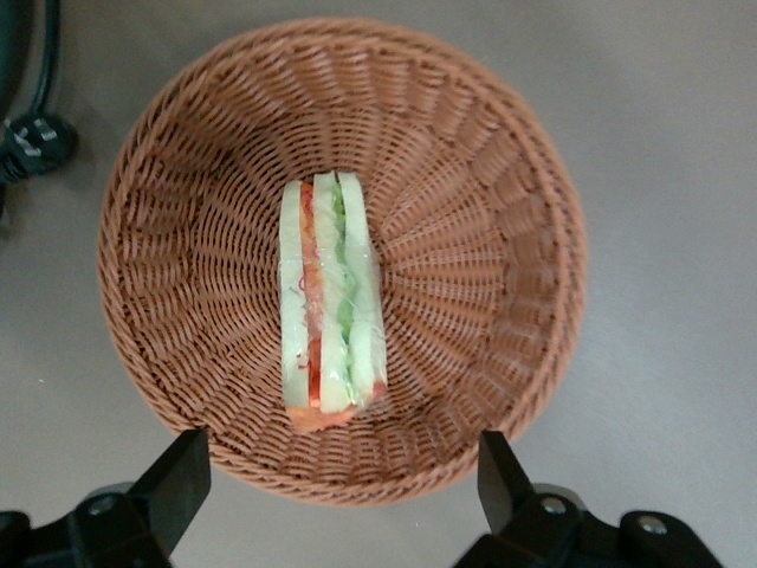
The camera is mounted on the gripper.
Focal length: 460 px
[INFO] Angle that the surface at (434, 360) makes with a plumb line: 86°
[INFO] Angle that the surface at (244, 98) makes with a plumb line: 24°
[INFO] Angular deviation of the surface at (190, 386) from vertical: 33°
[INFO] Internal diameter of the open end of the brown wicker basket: 273 mm
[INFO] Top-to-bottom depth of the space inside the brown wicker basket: 47 mm
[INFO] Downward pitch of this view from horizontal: 79°
